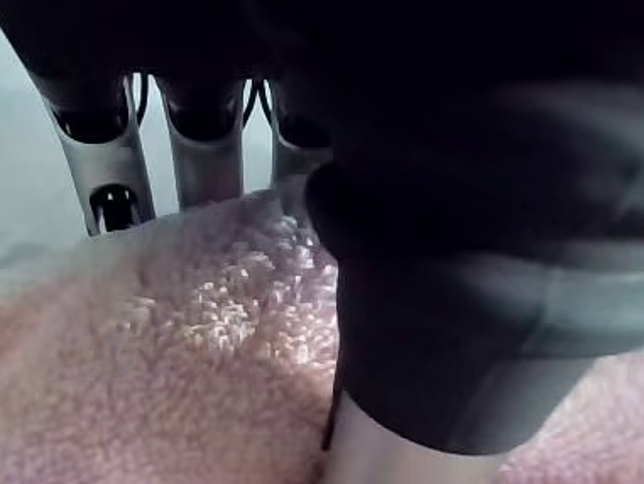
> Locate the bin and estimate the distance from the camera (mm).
I can't find the bin in this picture.
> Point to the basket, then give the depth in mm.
I don't see the basket anywhere in the frame.
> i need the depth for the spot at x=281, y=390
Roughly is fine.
Maybe 111 millimetres.
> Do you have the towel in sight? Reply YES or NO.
YES
